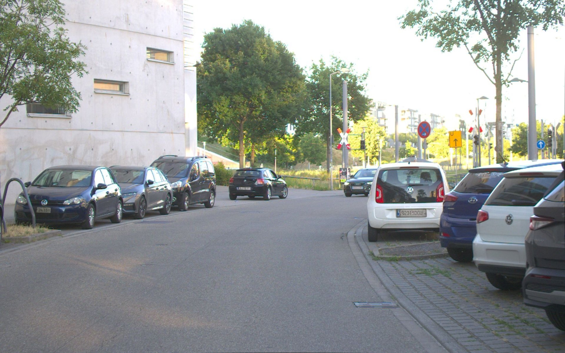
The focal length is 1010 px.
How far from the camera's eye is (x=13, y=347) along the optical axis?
28.0 feet

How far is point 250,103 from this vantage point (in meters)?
65.9

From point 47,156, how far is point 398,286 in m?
25.4

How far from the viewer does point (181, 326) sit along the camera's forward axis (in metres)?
9.62

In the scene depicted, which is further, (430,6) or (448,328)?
(430,6)

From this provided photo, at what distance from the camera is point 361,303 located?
11468 millimetres

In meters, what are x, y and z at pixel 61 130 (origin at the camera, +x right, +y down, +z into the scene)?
(-8.00, -1.55, 36.82)

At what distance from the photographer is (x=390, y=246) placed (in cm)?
1853

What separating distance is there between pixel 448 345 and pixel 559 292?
1346 mm

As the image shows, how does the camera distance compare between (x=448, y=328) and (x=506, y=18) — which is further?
(x=506, y=18)

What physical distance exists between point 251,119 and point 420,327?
193 feet

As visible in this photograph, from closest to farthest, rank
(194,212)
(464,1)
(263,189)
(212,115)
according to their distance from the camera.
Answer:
(464,1) → (194,212) → (263,189) → (212,115)

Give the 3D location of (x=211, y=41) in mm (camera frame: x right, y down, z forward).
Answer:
(-4643, -8736, 67508)

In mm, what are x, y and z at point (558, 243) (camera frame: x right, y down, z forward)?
(2192, 549, 7938)

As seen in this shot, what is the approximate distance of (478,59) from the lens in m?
17.5

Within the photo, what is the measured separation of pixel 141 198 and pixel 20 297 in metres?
16.2

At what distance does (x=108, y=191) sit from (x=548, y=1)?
1136 cm

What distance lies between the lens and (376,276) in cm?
1425

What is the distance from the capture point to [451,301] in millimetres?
11538

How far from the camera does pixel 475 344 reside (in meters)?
8.80

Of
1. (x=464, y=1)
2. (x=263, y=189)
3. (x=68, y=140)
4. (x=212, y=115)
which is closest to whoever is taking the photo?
(x=464, y=1)

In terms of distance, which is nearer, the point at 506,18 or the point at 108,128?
the point at 506,18

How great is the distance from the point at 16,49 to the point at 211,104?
47811 mm
